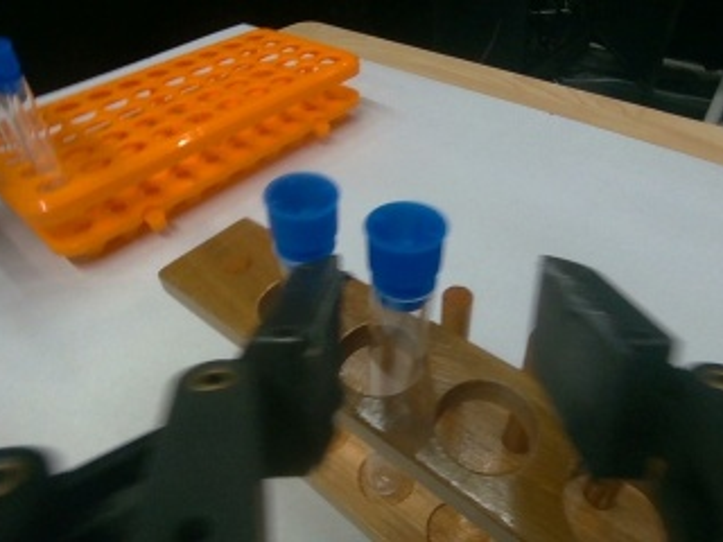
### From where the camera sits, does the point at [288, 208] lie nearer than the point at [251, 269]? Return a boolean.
True

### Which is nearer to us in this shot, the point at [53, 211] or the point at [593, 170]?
The point at [53, 211]

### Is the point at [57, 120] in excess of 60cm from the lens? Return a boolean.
False

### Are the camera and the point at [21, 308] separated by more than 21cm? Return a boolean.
True

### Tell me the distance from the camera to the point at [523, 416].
11.1cm

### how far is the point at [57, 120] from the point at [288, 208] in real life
29.4cm

